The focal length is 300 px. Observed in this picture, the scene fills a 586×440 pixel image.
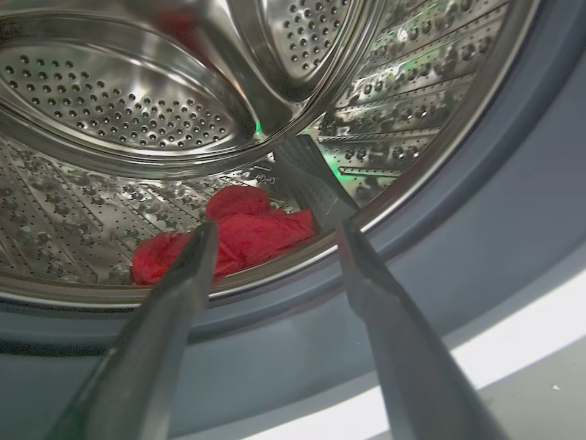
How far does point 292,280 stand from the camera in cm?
23.2

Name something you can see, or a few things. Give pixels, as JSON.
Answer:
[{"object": "grey rubber ring", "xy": [505, 184]}, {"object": "steel drum", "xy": [107, 110]}]

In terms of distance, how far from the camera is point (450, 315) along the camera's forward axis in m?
0.17

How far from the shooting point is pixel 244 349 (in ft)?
0.62

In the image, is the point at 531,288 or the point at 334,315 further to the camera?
the point at 334,315

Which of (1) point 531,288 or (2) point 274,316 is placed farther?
(2) point 274,316

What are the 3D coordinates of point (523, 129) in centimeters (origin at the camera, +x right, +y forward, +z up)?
(12.0, 15.6, 4.7)

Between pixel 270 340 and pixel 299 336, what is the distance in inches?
0.74

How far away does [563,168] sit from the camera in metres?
0.14

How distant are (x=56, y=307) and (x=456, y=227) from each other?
0.24m

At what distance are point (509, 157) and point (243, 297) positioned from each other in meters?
0.19

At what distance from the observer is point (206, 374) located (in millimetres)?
174

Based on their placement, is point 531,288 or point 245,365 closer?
point 531,288

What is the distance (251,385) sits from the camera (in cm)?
17.3

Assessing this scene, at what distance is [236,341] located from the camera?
19.4 centimetres

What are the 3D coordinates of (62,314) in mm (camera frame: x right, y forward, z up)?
(-130, 163, -53)

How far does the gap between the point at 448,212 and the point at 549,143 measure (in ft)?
0.20

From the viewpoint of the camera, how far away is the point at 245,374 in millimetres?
177
